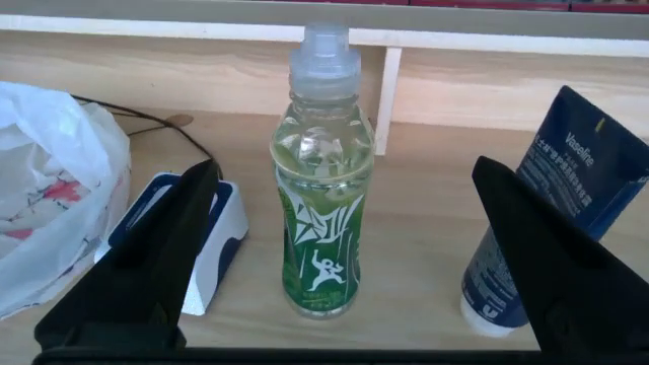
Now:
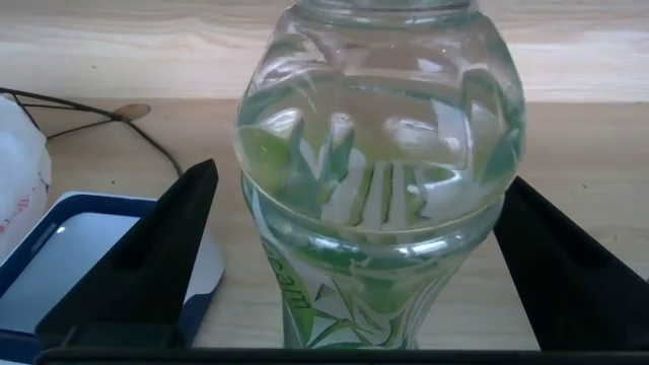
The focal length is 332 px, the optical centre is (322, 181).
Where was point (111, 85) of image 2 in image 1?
[164, 99]
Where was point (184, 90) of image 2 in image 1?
[218, 106]
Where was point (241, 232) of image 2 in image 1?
[259, 207]
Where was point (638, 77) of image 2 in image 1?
hidden
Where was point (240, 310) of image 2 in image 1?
[257, 252]
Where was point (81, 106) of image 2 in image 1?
[142, 115]
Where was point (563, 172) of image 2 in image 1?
hidden
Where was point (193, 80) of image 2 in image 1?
[226, 98]
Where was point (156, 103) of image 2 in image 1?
[197, 115]
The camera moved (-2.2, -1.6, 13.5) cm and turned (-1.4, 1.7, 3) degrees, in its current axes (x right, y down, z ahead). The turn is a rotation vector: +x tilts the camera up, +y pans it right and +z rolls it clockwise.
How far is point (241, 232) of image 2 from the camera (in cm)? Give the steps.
Same point in image 1: (259, 207)
Lens distortion: small
With the camera's turn undone = (259, 207) rotated by (1.4, -1.7, -3) degrees = (250, 203)
Disparity in y = 203 - 232 = -29 px
Pixels from centre = 203 - 181 = 22 px
Depth = (focal length * move down - pixels from centre * move ahead) / disparity = (332 * (-1.6) - 22 * 13.5) / (-29) = (-531.2 - 297) / (-29) = -828.2 / (-29) = 28.6 cm
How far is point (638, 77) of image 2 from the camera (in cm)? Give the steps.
Same point in image 1: hidden, so can't triangulate
Depth by eye: about 41.0 cm
